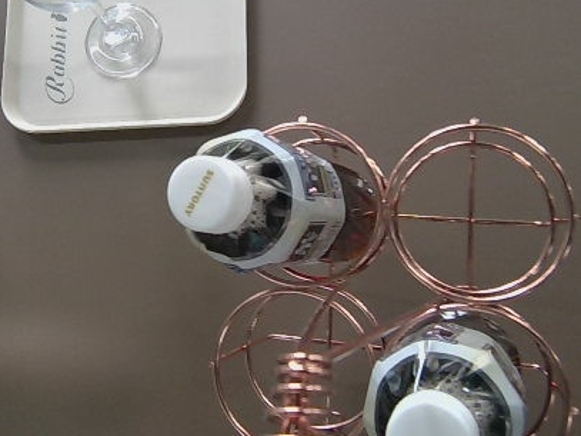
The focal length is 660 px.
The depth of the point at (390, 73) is 0.55m.
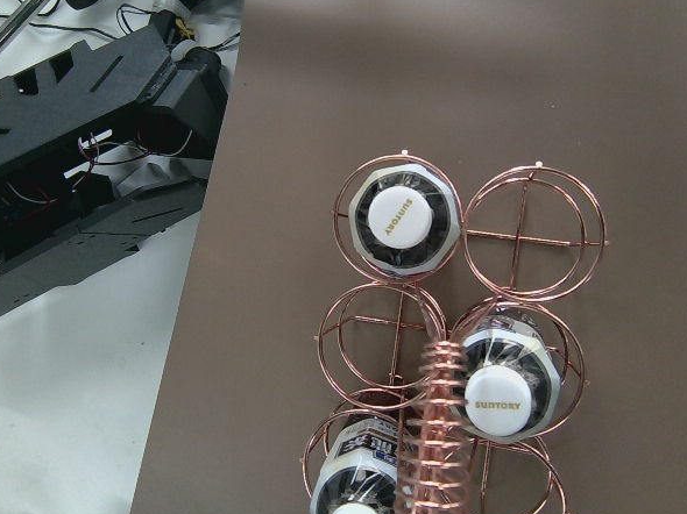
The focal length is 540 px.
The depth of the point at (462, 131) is 0.46m.
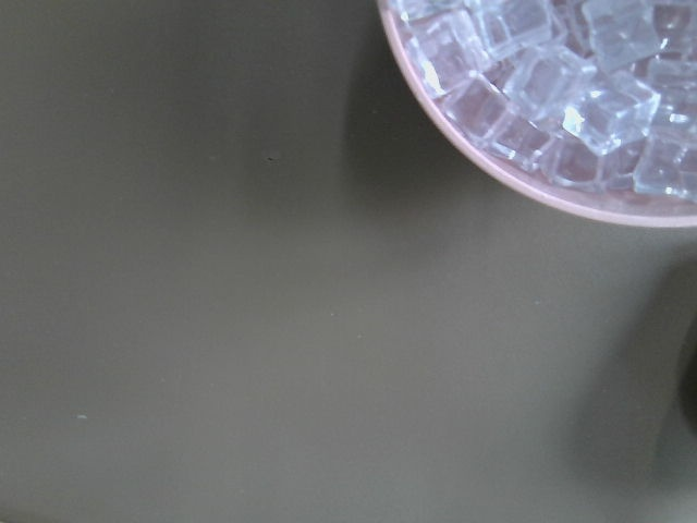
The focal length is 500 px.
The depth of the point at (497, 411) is 0.28m.
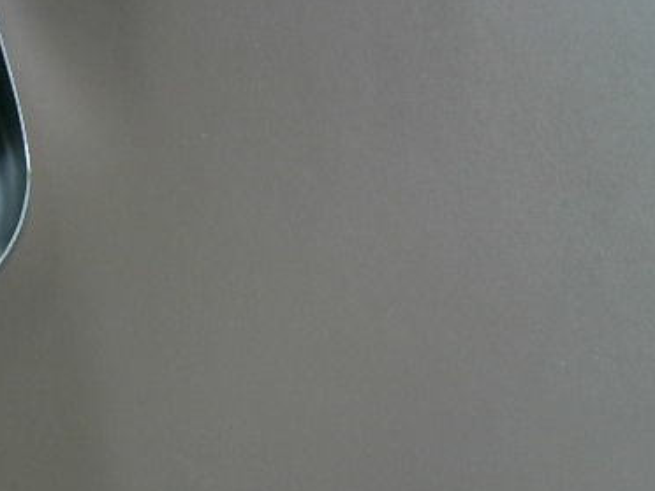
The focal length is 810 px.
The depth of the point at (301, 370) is 0.34m.
